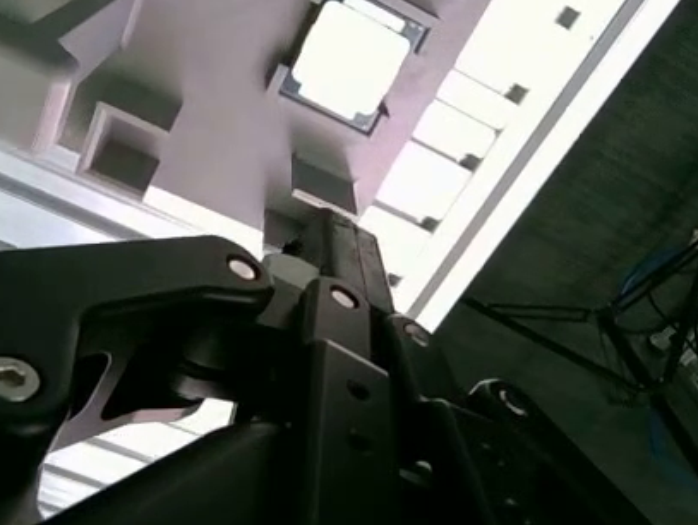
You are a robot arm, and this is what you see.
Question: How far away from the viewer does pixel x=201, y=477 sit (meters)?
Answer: 0.076 meters

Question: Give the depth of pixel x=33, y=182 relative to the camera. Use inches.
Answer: 13.7 inches

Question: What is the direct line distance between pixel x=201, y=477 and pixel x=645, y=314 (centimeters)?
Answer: 142.5 centimeters

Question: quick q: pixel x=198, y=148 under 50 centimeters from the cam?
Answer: Yes

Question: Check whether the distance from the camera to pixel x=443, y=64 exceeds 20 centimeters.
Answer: Yes

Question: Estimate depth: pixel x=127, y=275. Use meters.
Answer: 0.098 meters

